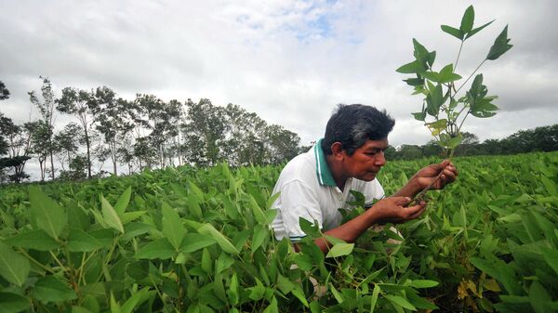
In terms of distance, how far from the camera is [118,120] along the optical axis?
5288 centimetres

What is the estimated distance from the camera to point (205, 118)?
201 ft

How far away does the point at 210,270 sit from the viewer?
0.98 m

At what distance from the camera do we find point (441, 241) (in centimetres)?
147

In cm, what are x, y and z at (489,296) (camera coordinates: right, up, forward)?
(92, -61, 143)

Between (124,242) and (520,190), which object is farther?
(520,190)

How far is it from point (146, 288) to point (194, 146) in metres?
62.2

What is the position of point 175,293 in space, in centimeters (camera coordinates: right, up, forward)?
(-30, -40, 95)

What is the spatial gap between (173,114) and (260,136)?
19696 mm

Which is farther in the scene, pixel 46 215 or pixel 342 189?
pixel 342 189

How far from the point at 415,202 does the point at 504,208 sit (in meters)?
0.50

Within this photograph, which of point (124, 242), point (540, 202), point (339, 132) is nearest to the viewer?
point (124, 242)

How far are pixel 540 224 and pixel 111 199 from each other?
393cm

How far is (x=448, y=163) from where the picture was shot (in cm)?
142

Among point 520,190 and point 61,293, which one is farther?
point 520,190

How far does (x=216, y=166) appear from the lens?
4.18 metres

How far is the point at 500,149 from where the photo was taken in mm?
45094

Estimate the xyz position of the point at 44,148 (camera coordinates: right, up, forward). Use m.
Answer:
(-34.02, 1.21, 47.56)

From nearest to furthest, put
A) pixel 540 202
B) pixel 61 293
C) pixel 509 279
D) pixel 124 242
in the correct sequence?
1. pixel 61 293
2. pixel 509 279
3. pixel 124 242
4. pixel 540 202

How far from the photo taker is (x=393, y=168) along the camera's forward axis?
6.27m

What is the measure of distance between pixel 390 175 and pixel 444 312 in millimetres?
3043

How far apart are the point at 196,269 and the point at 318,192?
1.19 m

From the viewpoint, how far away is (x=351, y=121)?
192cm
